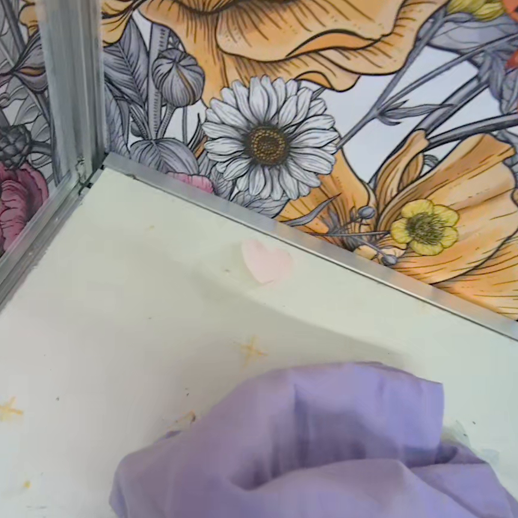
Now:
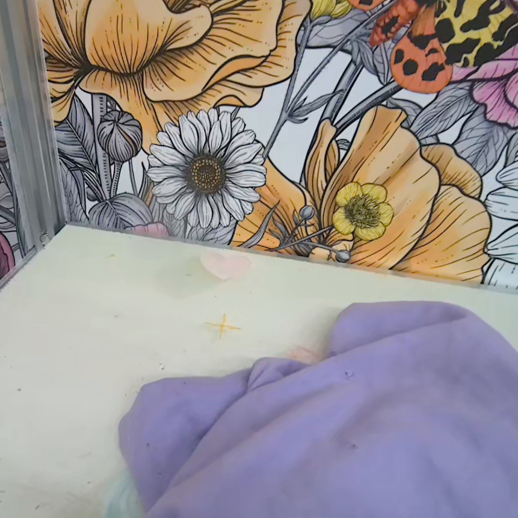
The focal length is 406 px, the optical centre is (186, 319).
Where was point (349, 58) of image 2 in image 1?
[475, 72]
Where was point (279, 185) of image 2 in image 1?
[345, 179]
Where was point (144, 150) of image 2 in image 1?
[202, 102]
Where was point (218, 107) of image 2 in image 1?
[299, 80]
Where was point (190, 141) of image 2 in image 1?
[258, 107]
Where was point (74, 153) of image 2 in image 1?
[123, 82]
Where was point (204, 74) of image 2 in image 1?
[293, 39]
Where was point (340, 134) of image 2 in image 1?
[431, 150]
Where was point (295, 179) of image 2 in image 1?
[364, 178]
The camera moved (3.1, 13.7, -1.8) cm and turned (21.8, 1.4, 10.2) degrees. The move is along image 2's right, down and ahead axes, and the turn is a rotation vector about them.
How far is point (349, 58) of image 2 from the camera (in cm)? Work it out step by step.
Match in image 1: (475, 72)
Lens distortion: small, but non-square pixels can throw off triangulation
Depth by eye ≈ 35.4 cm
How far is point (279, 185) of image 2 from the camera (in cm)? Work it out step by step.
Match in image 1: (345, 179)
Lens distortion: small, but non-square pixels can throw off triangulation
Depth by eye ≈ 42.9 cm
